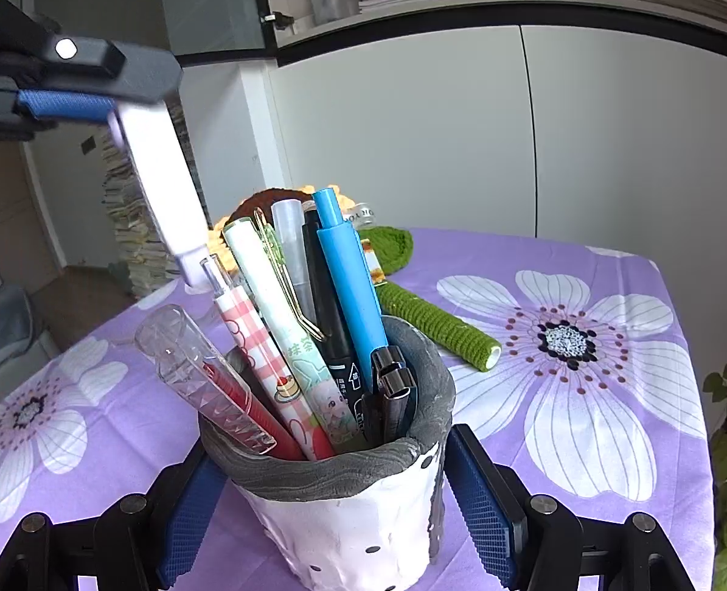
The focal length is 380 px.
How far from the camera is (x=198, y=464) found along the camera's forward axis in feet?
0.276

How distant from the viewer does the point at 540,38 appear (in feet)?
1.473

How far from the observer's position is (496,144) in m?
0.579

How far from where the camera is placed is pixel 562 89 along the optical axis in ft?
1.563

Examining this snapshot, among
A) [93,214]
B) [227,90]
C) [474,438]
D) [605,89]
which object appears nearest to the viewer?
[474,438]

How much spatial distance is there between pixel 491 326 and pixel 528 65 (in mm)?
479

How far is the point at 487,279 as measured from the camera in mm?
352

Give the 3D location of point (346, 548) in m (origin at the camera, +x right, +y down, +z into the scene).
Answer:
(-0.004, 0.071, 0.088)

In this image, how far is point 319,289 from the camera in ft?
0.359

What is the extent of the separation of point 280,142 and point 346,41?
275mm

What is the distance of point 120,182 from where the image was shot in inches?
49.14

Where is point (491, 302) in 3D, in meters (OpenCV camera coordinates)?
(0.110, 0.004, 0.312)

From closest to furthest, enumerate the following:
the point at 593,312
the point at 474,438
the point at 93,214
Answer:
the point at 474,438 → the point at 593,312 → the point at 93,214

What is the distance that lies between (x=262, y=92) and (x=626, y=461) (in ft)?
2.796

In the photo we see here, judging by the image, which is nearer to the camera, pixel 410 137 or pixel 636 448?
pixel 636 448

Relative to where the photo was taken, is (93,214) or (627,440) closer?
(627,440)

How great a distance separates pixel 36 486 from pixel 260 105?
78.0cm

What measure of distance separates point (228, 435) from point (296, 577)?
0.096m

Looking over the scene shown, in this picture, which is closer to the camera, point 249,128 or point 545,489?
point 545,489

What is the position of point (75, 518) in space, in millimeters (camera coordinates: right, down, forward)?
(-177, 134, 148)

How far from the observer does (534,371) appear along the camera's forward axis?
9.00 inches

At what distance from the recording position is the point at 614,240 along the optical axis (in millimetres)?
547
